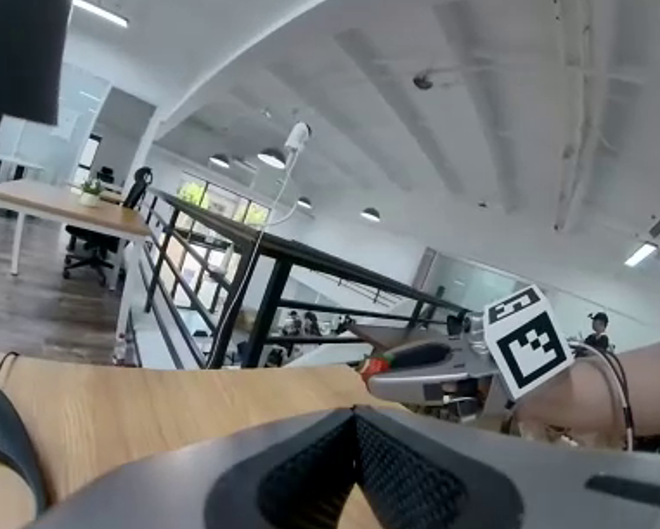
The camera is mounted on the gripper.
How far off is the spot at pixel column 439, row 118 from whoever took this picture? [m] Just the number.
3.73

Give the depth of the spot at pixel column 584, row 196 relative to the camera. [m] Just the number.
3.20

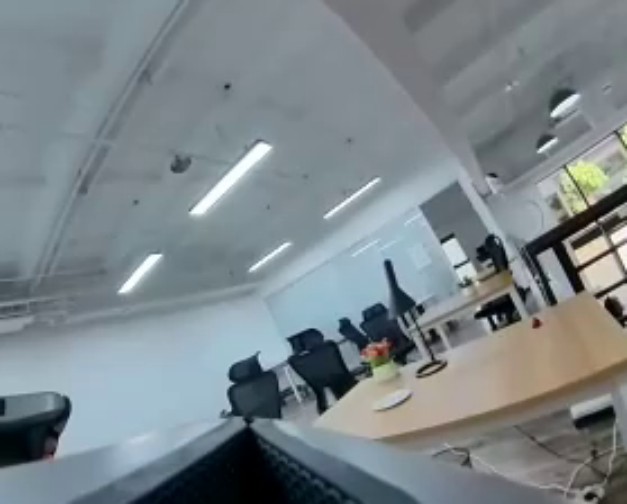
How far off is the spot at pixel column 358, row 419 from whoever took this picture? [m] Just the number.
1.22

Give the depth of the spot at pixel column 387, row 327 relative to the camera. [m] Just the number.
4.65

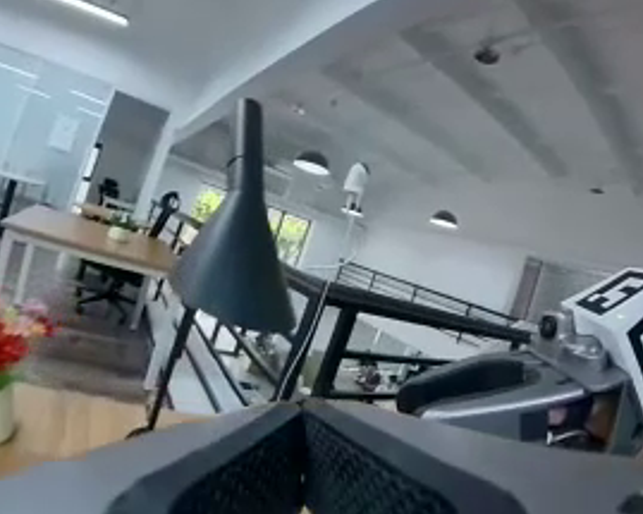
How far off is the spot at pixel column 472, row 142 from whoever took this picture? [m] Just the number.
5.74

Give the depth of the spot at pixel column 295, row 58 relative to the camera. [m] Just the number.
1.98

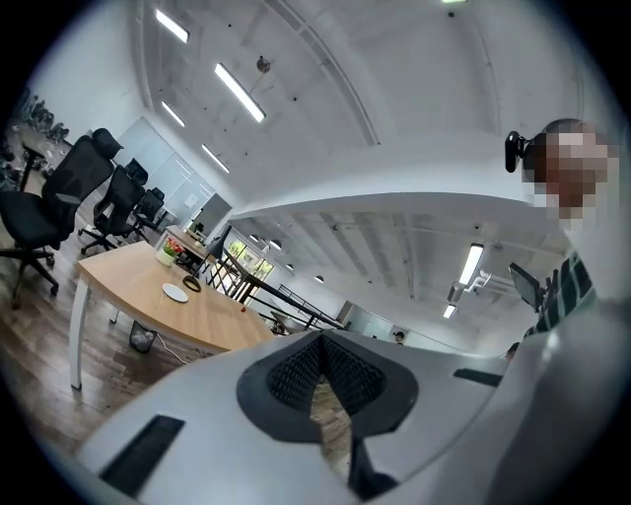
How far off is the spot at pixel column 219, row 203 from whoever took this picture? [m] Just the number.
5.37

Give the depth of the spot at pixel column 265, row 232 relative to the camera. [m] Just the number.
8.58

